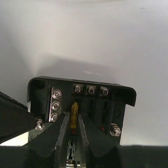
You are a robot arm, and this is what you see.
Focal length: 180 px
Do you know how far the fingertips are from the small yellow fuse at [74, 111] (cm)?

Roughly 0.6 centimeters.

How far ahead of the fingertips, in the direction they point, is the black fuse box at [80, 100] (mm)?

Close to 11 millimeters.

